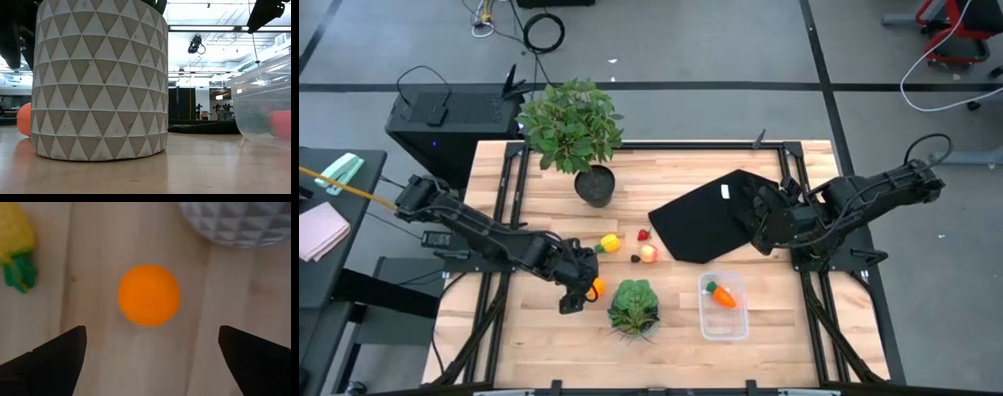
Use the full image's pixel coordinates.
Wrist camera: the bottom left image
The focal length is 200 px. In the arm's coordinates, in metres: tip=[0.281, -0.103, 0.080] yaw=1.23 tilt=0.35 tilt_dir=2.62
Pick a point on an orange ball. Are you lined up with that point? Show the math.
Orange ball: at (148, 294)
Spot straight below the gripper: (145, 326)
Offset right in the picture ≈ 0.002 m
Offset up in the picture ≈ 0.024 m
Picture right, in the arm's axes = (cos(yaw), sin(yaw)) = (cos(1.23), sin(1.23)) = (0.334, 0.942)
Picture up, in the arm's axes = (-sin(yaw), cos(yaw)) = (-0.942, 0.334)
Move = offset right · picture right + offset up · picture up = 0.002 · (0.334, 0.942) + 0.024 · (-0.942, 0.334) = (-0.022, 0.010) m
New position = tip + move = (0.281, -0.103) + (-0.022, 0.010) = (0.259, -0.093) m
Distance to move = √((-0.022)² + 0.010²) = 0.024 m
Lined up (within 0.02 m)? 0.024 ≥ 0.02, so no
